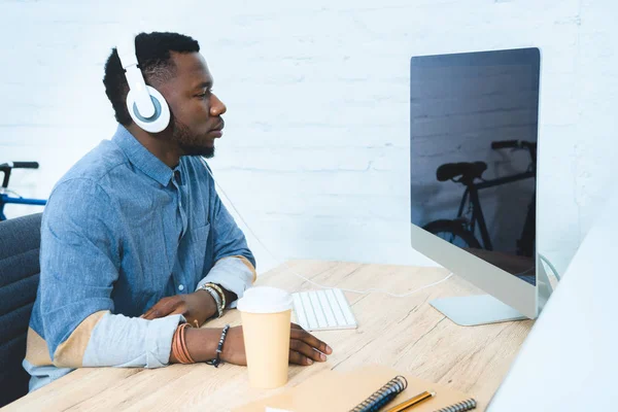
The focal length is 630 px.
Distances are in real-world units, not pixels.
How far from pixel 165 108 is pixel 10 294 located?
50cm

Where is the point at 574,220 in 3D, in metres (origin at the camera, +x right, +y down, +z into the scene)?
(0.66, 0.04, 1.56)

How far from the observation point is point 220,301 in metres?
1.35

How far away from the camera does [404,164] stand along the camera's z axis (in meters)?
1.77

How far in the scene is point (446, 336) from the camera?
45.9 inches

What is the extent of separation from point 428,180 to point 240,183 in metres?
0.81

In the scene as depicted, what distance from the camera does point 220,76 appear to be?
197cm

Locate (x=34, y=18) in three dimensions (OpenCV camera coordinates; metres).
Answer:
(-1.00, -0.68, 2.28)

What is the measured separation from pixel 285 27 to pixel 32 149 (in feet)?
3.71

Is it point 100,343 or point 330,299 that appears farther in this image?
point 330,299

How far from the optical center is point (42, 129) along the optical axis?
2314 mm

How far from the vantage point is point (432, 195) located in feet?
4.39

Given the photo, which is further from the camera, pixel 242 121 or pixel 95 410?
pixel 242 121

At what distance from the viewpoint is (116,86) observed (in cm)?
141

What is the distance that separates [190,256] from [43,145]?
3.77 ft

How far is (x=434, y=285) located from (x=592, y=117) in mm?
550

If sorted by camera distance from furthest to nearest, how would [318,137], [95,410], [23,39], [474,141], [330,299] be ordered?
[23,39], [318,137], [330,299], [474,141], [95,410]

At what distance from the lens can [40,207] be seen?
2521 millimetres

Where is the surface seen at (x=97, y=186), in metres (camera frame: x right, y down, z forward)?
(-0.41, -0.04, 1.22)

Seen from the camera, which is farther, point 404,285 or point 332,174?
point 332,174

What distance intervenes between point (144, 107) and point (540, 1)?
3.17 ft

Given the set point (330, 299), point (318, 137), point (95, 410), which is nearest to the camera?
point (95, 410)

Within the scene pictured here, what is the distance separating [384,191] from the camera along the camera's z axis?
1.80 metres
